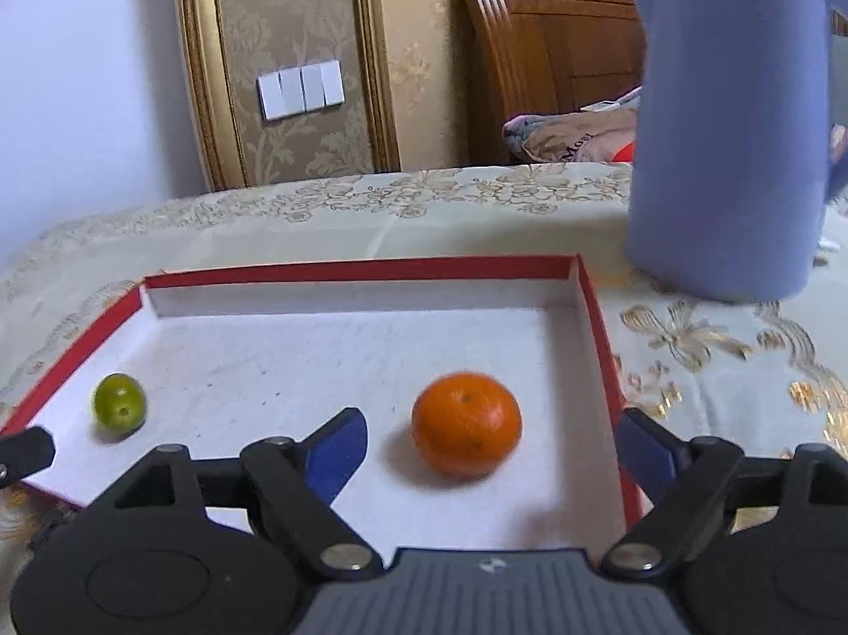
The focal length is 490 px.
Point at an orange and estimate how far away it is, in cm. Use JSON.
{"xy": [466, 424], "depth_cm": 18.5}
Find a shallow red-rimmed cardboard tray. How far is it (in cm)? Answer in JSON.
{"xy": [239, 356], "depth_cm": 27.5}
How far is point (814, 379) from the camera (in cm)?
22.3
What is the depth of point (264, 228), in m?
0.460
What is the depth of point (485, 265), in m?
0.291
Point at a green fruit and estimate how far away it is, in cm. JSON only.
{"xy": [118, 403], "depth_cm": 20.3}
